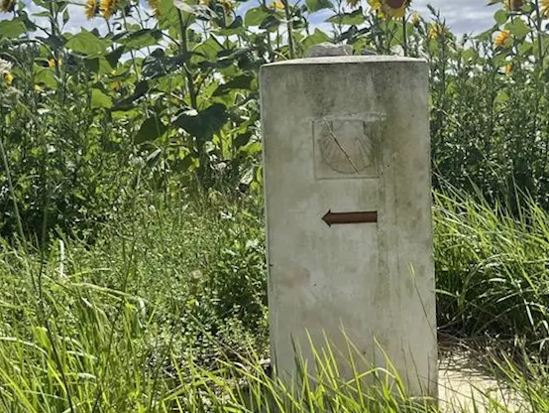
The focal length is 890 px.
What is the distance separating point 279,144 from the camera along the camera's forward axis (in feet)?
8.35

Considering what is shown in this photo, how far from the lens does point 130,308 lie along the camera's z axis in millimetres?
2569

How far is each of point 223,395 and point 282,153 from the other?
2.39ft

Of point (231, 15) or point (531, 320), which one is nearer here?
point (531, 320)

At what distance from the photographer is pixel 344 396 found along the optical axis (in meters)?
2.26

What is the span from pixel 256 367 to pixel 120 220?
162 centimetres

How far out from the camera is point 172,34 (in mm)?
5974

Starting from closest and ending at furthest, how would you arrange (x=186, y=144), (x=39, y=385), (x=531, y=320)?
(x=39, y=385) < (x=531, y=320) < (x=186, y=144)

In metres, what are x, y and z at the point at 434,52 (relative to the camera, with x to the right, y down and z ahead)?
(1.10, -1.06, 6.13)

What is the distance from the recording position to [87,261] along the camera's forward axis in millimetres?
3621

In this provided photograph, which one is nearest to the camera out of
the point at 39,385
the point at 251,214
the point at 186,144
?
the point at 39,385

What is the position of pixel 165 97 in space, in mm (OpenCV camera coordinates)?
(-751, -753, 6236)

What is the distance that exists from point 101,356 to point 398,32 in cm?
469

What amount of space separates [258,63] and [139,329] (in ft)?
11.2

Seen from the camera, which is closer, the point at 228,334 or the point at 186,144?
the point at 228,334

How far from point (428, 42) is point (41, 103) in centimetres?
252

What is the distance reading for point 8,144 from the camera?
452cm

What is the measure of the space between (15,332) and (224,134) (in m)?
3.89

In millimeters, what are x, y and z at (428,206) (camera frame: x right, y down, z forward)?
(457, 1, 2639)

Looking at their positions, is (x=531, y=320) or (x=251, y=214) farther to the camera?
(x=251, y=214)

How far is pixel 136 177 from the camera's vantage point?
16.3ft

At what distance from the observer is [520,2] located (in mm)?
7165

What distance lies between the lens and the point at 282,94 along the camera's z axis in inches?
99.3
